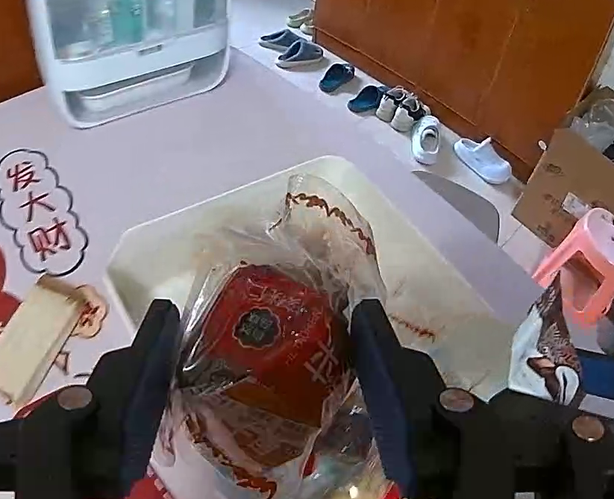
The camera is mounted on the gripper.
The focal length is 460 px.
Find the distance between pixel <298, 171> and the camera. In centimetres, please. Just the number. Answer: 41.8
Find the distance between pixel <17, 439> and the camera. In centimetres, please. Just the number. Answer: 6.7
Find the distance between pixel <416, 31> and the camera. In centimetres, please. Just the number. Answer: 178.2
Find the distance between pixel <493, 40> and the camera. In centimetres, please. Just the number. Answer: 154.7
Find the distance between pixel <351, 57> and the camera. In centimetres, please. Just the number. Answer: 213.3
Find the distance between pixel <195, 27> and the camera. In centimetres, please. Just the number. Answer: 52.0
